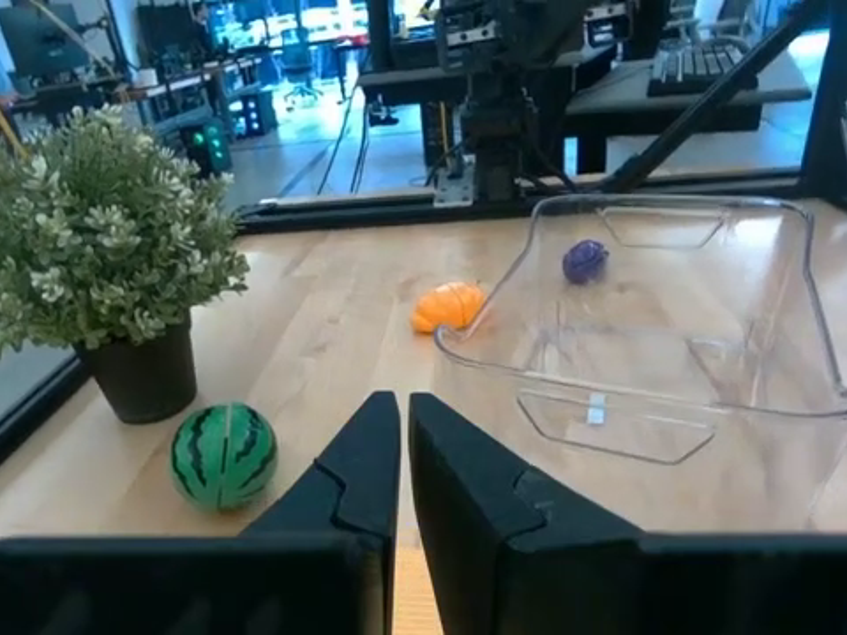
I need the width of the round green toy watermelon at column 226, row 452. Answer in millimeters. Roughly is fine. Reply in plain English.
That'd be about 58 millimetres.
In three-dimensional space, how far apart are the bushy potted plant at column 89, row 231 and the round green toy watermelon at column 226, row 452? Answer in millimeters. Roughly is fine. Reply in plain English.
Looks like 156 millimetres.
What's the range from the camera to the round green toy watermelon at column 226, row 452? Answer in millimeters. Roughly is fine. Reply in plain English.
Approximately 314 millimetres.
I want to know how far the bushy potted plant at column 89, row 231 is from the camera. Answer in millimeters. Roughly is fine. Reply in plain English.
341 millimetres from the camera.
